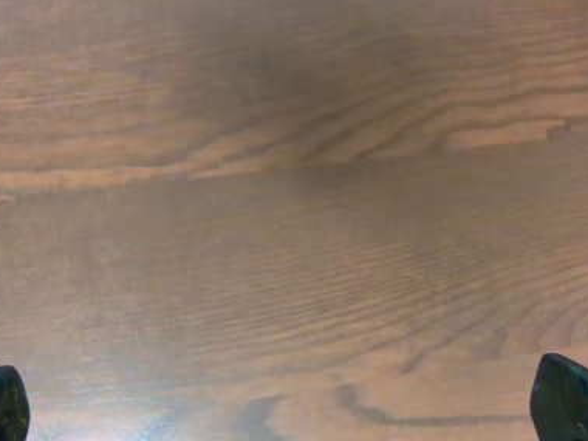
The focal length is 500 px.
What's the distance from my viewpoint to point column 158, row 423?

About 363 mm.

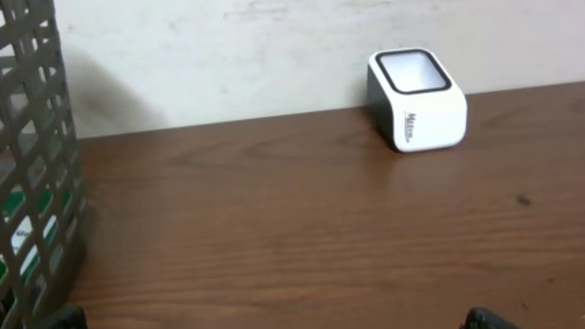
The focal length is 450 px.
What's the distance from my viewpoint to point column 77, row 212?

About 367 mm.

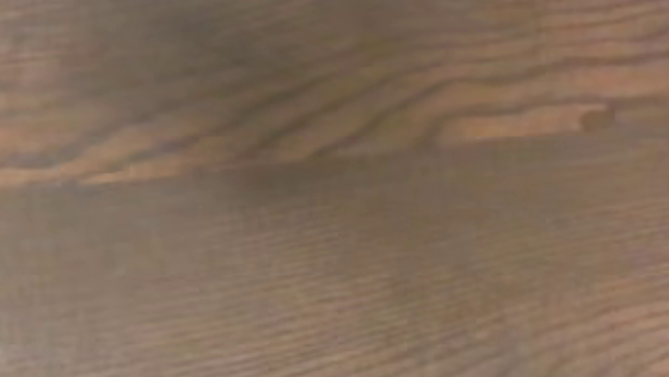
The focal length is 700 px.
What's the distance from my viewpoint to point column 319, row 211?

About 427 mm.

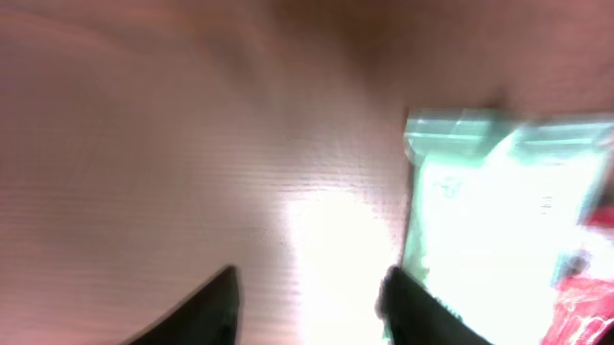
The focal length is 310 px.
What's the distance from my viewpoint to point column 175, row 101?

About 141 mm.

